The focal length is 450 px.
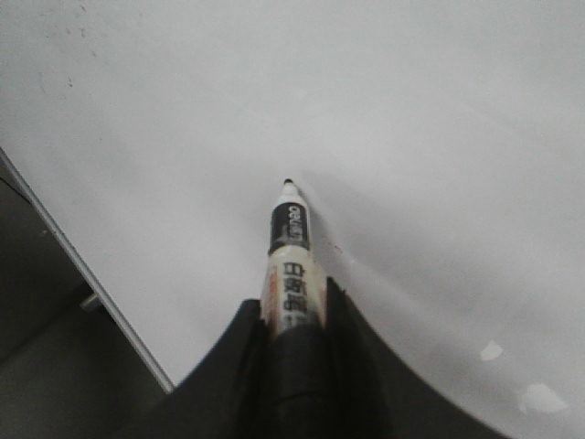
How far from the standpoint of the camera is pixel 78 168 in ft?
1.293

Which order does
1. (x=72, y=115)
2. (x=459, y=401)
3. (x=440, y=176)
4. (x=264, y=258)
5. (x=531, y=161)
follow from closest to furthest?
(x=531, y=161)
(x=440, y=176)
(x=459, y=401)
(x=264, y=258)
(x=72, y=115)

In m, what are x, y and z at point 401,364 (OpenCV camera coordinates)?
(0.019, 0.027, 0.078)

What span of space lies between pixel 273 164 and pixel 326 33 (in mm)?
69

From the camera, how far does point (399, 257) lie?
19.2cm

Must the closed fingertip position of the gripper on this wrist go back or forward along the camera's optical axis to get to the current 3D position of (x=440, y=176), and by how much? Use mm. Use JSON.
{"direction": "forward", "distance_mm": 53}

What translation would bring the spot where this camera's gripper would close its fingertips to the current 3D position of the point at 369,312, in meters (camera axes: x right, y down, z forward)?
(0.035, 0.017, 0.096)

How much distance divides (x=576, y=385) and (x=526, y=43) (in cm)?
11.6

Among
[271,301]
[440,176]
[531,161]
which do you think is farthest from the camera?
[440,176]

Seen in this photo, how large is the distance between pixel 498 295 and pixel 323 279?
76 millimetres

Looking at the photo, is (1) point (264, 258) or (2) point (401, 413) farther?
(1) point (264, 258)

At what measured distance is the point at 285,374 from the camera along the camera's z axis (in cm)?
7.9

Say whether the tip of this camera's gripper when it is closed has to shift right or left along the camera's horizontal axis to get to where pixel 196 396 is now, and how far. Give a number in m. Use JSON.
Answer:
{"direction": "left", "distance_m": 0.018}

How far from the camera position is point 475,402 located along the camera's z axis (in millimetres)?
186

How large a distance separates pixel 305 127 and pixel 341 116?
21mm

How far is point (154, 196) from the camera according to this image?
12.50 inches

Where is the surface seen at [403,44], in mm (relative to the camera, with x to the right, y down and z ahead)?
(41, -60, 165)

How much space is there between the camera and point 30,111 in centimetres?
42.9

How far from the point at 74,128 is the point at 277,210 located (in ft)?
0.913

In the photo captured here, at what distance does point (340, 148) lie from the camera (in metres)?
0.196

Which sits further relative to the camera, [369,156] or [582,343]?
[369,156]

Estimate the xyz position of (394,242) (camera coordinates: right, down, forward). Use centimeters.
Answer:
(4.5, 1.4, 19.1)

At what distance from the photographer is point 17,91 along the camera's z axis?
436 millimetres

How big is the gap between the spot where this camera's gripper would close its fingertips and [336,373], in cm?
3.9

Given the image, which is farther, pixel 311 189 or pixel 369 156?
pixel 311 189

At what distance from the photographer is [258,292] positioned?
0.267m

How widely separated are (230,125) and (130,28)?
0.102 meters
